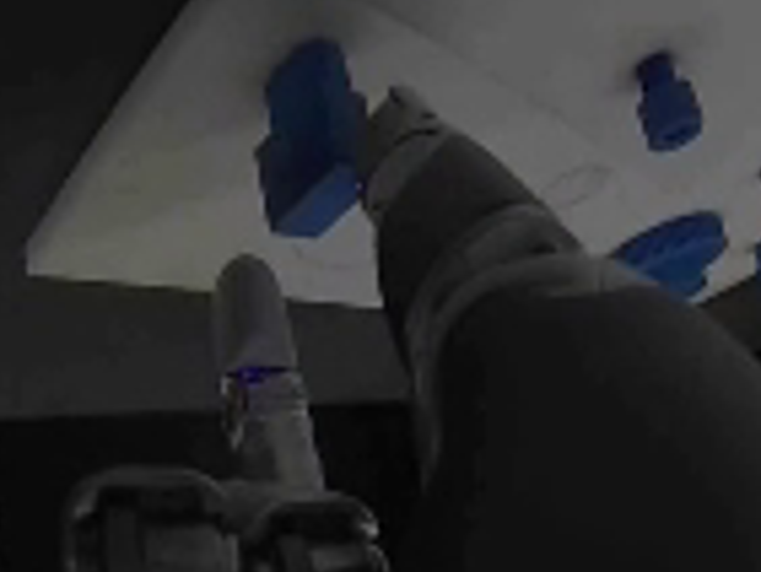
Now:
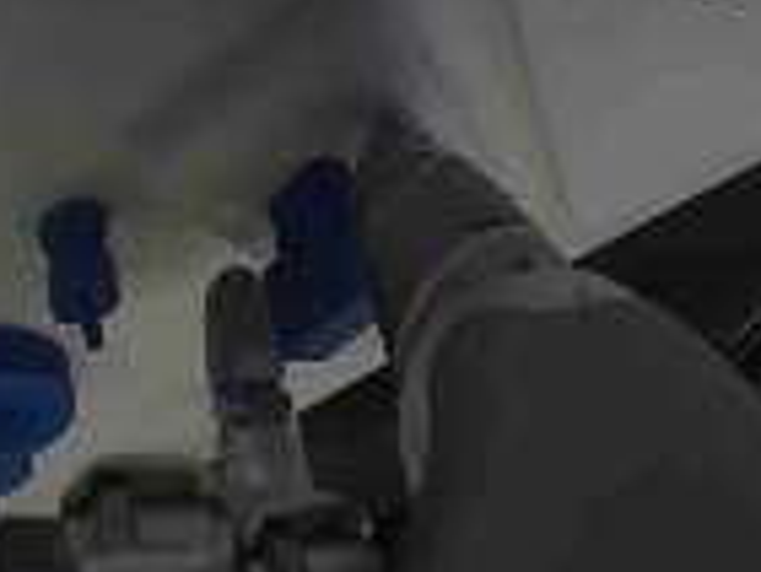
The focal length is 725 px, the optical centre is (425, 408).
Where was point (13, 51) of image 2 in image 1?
out of view
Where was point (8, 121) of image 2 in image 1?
out of view
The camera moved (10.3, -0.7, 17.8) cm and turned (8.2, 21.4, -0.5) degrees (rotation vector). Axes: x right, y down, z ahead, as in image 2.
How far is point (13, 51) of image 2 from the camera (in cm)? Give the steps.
Same point in image 1: out of view, so can't triangulate
Estimated depth ≈ 9.0 cm
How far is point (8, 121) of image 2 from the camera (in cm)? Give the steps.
Same point in image 1: out of view, so can't triangulate
Estimated depth ≈ 10.1 cm
